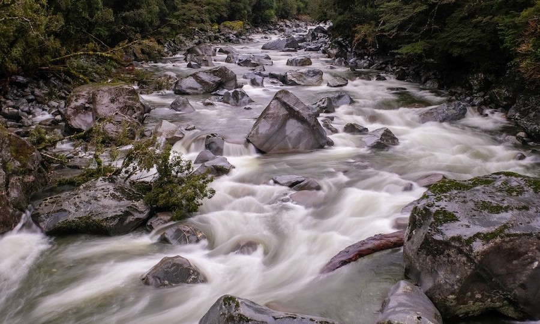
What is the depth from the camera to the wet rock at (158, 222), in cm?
539.1
